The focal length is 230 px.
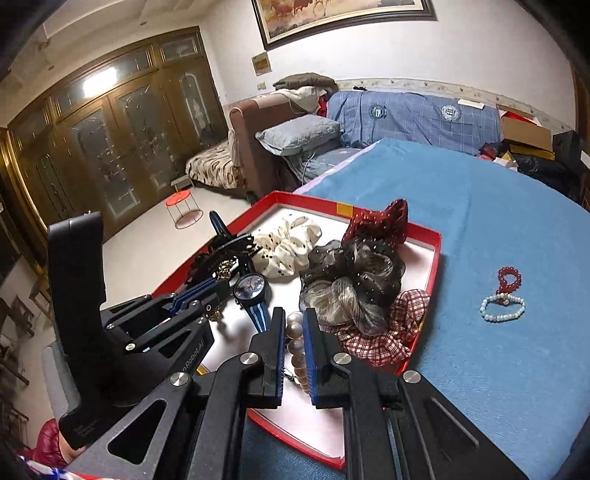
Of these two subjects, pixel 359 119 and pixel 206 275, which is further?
pixel 359 119

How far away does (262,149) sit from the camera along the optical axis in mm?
1633

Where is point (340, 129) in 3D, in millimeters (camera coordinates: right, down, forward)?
(406, -1025, 1620)

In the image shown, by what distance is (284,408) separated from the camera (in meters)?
0.15

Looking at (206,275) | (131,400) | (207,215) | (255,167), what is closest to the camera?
(131,400)

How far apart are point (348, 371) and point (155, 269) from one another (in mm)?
1991

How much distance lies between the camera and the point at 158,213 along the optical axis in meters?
2.57

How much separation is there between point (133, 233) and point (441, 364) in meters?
3.09

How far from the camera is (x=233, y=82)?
251.2 centimetres

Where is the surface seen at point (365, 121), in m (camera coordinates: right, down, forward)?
(0.581, -1.032, 1.463)

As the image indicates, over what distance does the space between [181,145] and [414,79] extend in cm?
312.1

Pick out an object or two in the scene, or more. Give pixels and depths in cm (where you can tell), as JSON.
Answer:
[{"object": "dark sheer scrunchie", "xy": [354, 280], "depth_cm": 15.3}, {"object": "white bead bracelet", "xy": [501, 306]}, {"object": "red-and-white checked scrunchie", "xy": [377, 349], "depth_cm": 13.7}, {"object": "blue table", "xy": [497, 206]}, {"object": "red bead bracelet", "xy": [509, 278]}, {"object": "red dotted scrunchie", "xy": [383, 219], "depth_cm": 20.8}]

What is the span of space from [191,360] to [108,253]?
3.06 metres

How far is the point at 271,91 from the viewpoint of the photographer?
2240 millimetres

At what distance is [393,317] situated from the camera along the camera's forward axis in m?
0.16

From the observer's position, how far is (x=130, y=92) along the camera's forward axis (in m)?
1.88

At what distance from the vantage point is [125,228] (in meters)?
2.58

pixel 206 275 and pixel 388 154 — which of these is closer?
pixel 206 275
